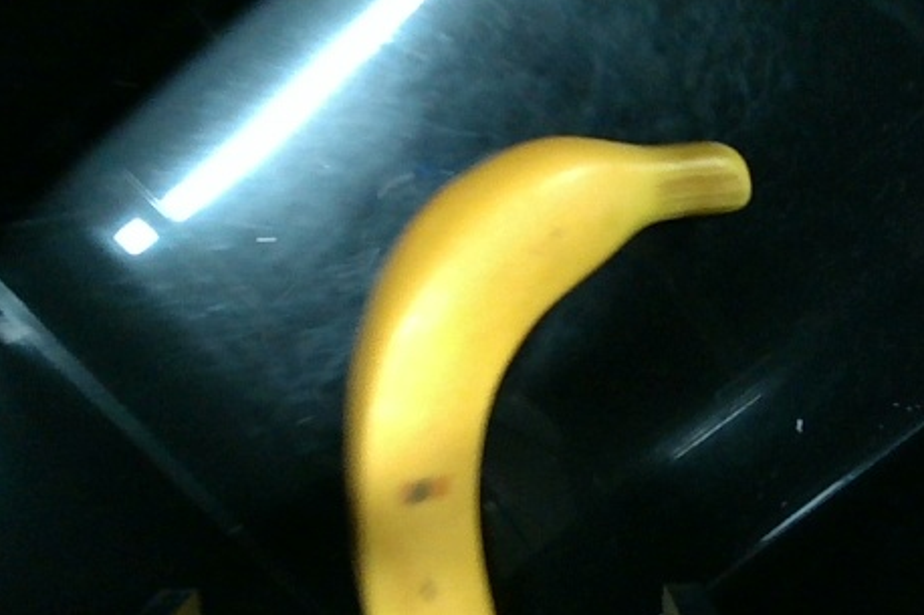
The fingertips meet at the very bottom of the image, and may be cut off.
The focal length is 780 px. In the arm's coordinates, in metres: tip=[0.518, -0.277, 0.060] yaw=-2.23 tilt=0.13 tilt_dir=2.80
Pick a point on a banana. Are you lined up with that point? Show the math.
Banana: pixel (440, 464)
Where the gripper would land: (439, 542)
Gap right in the image ≈ 0.000 m
Gap up in the image ≈ 0.019 m
Image right, in the arm's axes = (cos(yaw), sin(yaw)) = (cos(-2.23), sin(-2.23)) = (-0.612, -0.790)
Image up, in the arm's axes = (-sin(yaw), cos(yaw)) = (0.790, -0.612)
Move = gap right * image right + gap up * image up = 0.000 * (-0.612, -0.790) + 0.019 * (0.790, -0.612) = (0.015, -0.012) m
Goal = tip + move = (0.518, -0.277) + (0.015, -0.012) = (0.533, -0.289) m
Length of the move = sqrt(0.015^2 + (-0.012)^2) = 0.019 m
Lined up (within 0.02 m)? 0.019 < 0.02, so yes
